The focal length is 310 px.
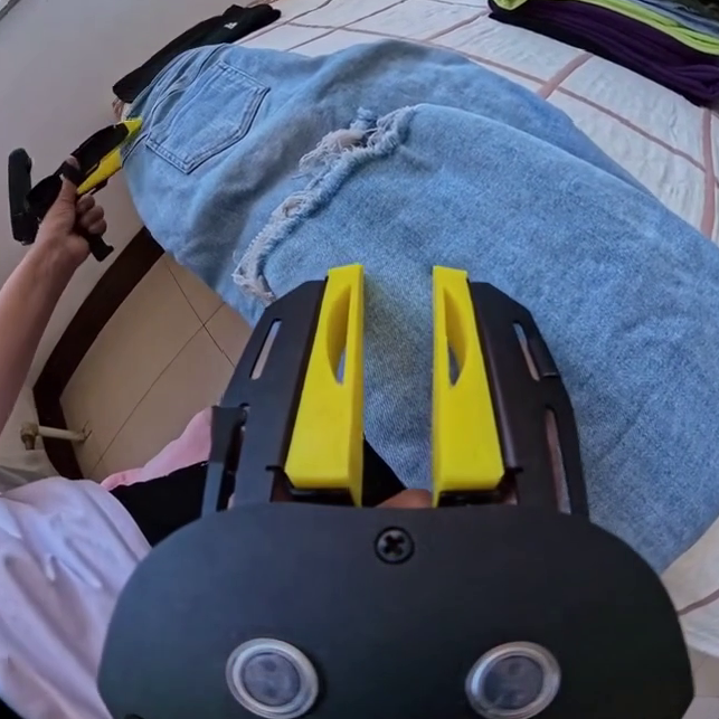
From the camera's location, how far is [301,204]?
0.200m

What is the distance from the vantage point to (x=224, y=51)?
0.847 ft

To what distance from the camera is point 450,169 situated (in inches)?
6.67

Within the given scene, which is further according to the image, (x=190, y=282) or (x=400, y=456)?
(x=190, y=282)

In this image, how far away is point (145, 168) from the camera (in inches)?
11.35

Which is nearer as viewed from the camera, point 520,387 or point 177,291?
point 520,387

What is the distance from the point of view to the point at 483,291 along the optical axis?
9.8cm

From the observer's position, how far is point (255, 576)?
0.048 metres

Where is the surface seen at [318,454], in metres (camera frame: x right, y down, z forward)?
(-0.010, 0.021, 0.069)

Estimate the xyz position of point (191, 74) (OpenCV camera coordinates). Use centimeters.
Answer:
(-24.7, -36.7, 27.7)

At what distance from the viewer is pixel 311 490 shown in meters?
0.068

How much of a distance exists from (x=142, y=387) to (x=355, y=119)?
47.22 inches

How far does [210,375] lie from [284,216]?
882 millimetres

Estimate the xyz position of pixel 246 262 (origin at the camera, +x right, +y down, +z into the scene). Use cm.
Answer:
(-8.6, -7.0, 22.0)

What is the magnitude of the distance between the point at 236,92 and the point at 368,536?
39.9cm

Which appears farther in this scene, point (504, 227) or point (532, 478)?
point (504, 227)

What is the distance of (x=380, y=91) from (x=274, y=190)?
0.120 meters

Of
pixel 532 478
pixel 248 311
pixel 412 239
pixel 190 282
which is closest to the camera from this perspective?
pixel 532 478

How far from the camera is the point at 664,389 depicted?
109mm

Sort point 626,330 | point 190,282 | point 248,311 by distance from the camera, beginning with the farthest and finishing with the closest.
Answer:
point 190,282, point 248,311, point 626,330

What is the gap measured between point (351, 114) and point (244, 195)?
110 millimetres

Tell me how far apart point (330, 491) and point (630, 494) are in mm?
157

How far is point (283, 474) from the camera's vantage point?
0.226 ft
